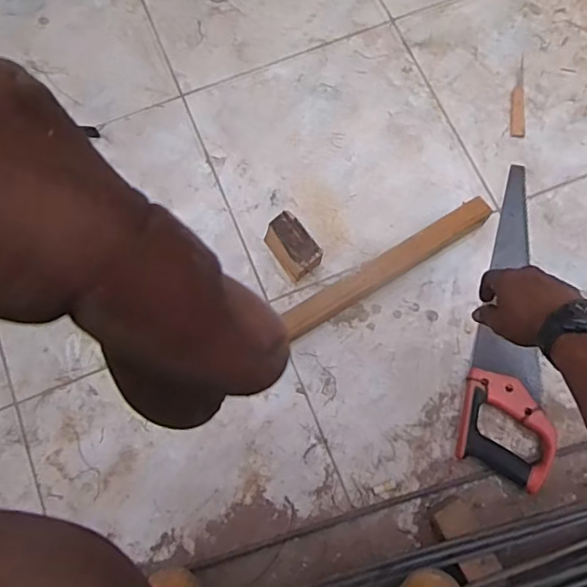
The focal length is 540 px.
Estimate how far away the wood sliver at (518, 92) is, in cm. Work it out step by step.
Endpoints: (521, 56), (521, 138)
Real size ≈ 13.7 cm
Size in pixels = 138 − 56 = 82 px
Depth = focal length × real size ÷ size in pixels = 540 × 13.7 ÷ 82 = 90.2 cm
